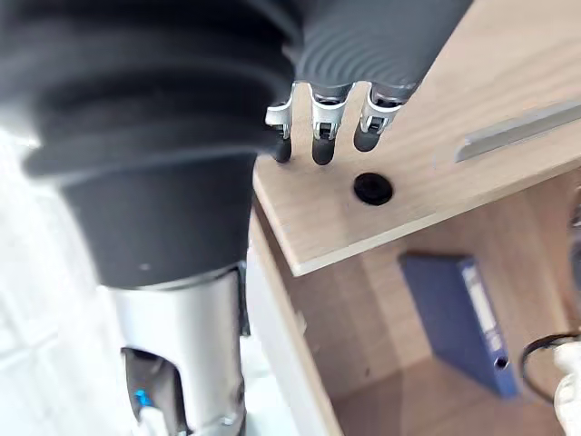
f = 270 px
Quick check: how far is the surface at (x=563, y=153) from the surface at (x=495, y=20)? ~5.6 inches
What distance is the surface at (x=308, y=125) from the camera at? ~7.3 inches
For this image, is the camera closer to the surface at (x=411, y=69) or not, when compared with the surface at (x=300, y=158)? Write 1 for yes and 0 for no. 1
From the surface at (x=308, y=125), how far is the surface at (x=361, y=334)? ~16.9 inches
Quick one: depth of the surface at (x=361, y=334)? ~19.6 inches
If you measured straight from the surface at (x=411, y=69) to the surface at (x=300, y=158) with a ruler, what would you get? ~4.0 inches
